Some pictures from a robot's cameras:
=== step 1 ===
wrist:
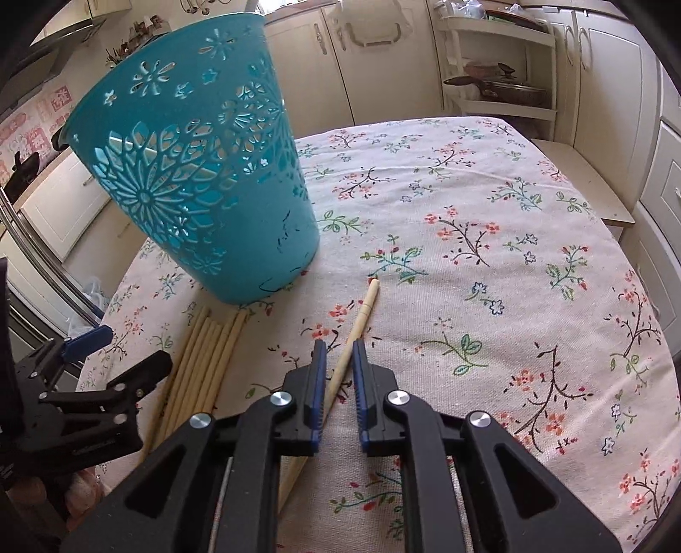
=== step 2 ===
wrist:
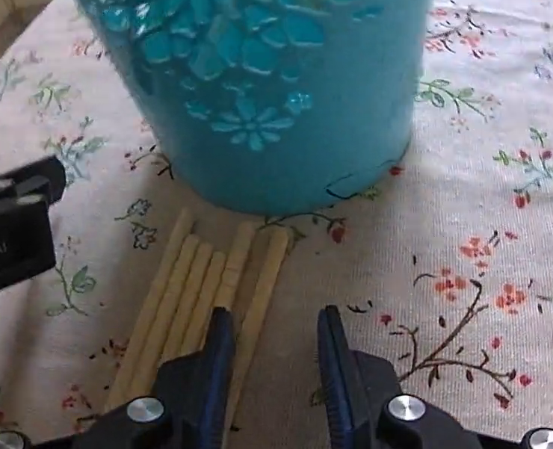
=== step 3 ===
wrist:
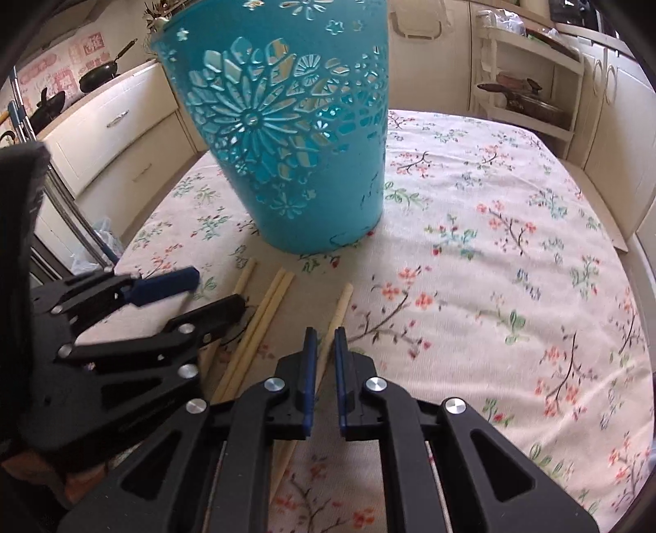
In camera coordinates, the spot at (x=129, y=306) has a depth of 6.8 in.
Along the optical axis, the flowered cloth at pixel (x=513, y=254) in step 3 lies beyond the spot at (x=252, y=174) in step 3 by 1.0 in.
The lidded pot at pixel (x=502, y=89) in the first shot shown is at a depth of 19.9 in.
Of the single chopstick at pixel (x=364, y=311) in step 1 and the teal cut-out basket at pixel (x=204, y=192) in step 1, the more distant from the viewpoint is the single chopstick.
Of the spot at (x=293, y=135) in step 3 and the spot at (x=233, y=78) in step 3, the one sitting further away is the spot at (x=293, y=135) in step 3.
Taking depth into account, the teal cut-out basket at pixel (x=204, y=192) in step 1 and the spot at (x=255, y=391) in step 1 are 4.3 in apart.
